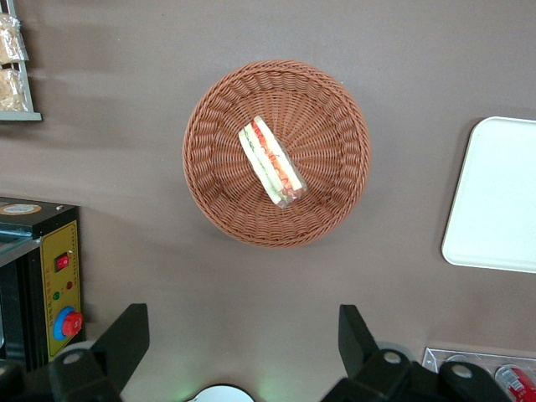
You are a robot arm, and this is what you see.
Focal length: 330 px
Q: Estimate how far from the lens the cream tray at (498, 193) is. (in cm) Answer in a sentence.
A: The range from the camera to the cream tray at (498, 193) is 56.5 centimetres.
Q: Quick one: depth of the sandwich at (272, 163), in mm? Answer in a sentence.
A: In camera coordinates, the sandwich at (272, 163) has a depth of 467 millimetres.
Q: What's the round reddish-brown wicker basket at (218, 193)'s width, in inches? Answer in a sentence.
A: The span of the round reddish-brown wicker basket at (218, 193) from edge to edge is 11.5 inches.
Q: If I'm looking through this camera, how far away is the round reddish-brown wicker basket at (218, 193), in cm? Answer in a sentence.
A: The round reddish-brown wicker basket at (218, 193) is at a depth of 56.3 centimetres.
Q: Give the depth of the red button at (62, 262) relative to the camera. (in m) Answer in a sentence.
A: From the viewpoint of this photo, the red button at (62, 262) is 0.565 metres away.
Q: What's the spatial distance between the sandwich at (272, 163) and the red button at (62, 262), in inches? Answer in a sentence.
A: The 3D distance between the sandwich at (272, 163) and the red button at (62, 262) comes to 16.2 inches.
